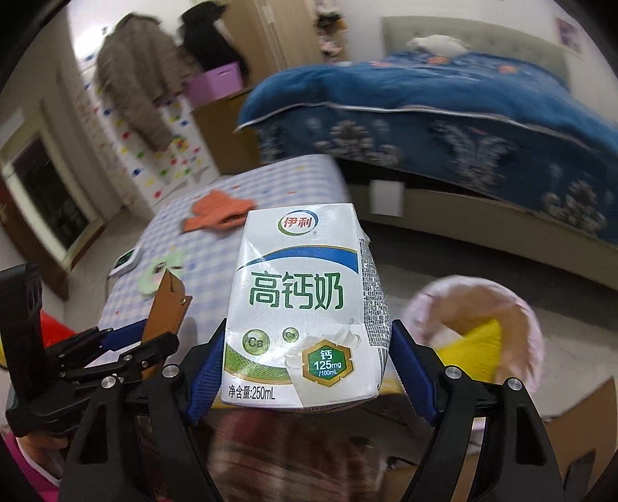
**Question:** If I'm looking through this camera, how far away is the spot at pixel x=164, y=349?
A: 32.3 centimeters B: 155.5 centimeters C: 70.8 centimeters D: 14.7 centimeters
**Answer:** D

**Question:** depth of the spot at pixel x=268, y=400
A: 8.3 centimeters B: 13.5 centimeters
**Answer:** A

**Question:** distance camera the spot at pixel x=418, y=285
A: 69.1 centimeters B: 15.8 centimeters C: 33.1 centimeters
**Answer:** A

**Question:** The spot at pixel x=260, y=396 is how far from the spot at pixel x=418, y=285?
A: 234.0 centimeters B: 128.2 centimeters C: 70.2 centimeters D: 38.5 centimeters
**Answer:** C

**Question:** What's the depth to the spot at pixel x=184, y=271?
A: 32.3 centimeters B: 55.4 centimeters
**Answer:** A

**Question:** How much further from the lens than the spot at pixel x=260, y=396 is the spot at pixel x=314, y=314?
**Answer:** 2.1 centimeters.

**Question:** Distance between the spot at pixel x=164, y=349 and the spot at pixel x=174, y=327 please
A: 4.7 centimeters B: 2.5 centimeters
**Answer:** B

